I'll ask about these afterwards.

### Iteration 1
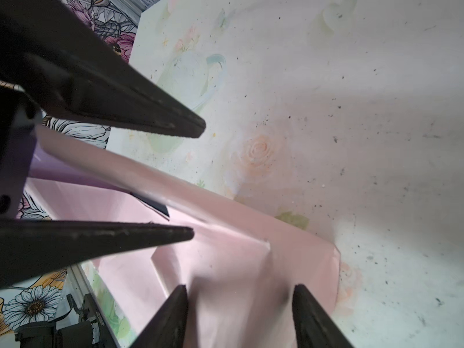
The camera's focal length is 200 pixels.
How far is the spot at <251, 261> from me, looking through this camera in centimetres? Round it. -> 8 cm.
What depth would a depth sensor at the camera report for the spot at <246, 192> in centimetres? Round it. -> 24 cm.
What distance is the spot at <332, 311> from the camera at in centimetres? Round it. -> 16 cm.

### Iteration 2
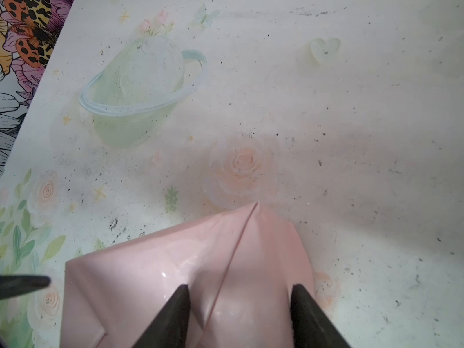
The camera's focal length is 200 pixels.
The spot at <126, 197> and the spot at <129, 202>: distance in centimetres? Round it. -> 1 cm.

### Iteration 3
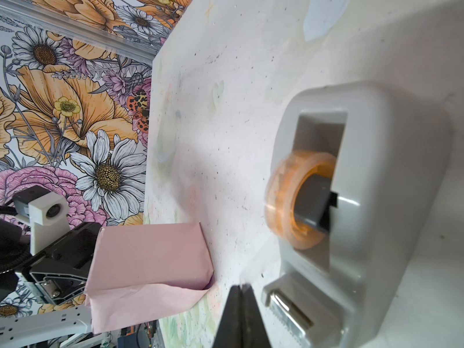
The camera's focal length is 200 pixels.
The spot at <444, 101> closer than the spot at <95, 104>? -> Yes.
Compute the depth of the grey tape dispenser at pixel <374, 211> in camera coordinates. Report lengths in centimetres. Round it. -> 6 cm.
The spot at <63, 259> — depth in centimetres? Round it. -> 29 cm.
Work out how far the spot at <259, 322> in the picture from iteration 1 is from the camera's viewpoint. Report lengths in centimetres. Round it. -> 7 cm.
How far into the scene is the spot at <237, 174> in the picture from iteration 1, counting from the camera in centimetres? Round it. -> 26 cm.

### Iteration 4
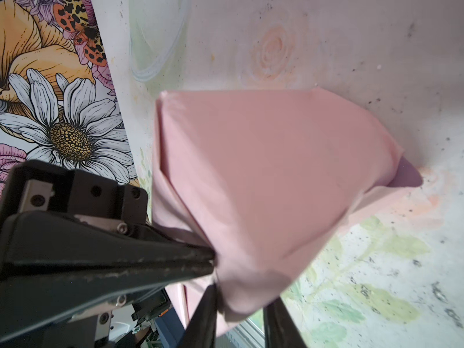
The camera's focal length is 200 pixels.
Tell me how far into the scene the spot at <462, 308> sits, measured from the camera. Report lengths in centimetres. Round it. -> 12 cm.
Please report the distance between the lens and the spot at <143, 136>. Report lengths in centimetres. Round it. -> 49 cm.
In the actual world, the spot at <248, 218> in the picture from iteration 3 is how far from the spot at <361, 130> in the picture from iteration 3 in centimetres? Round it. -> 15 cm.
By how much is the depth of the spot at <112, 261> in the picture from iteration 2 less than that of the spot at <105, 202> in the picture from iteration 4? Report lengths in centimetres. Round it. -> 2 cm.
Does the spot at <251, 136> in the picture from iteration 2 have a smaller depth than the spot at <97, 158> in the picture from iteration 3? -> Yes.
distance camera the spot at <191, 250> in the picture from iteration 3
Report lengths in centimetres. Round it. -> 27 cm.
